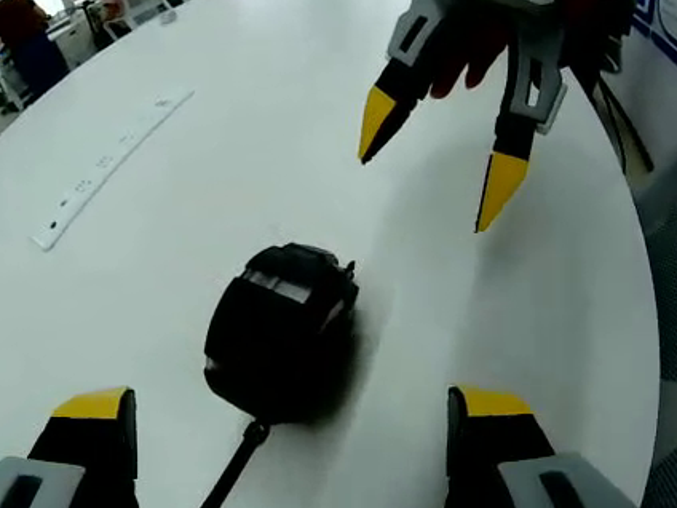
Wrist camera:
**Question:** When you look at this photo, can you tell me which of the two, pixel x=32, y=127 or pixel x=141, y=144, is positioned farther away from the camera that took it?
**Answer:** The more distant is pixel x=32, y=127.

**Question:** What's the depth to pixel x=578, y=304? A rough figure will do.
**Answer:** Roughly 20 centimetres from the viewpoint.

**Question:** Work out how far pixel x=578, y=304 is from pixel x=409, y=504. A rough figure will do.
**Answer:** My estimate is 18 centimetres.

**Question:** Is pixel x=481, y=229 nearer the camera than pixel x=409, y=504, or is it the reverse?
**Answer:** Pixel x=409, y=504 is nearer.

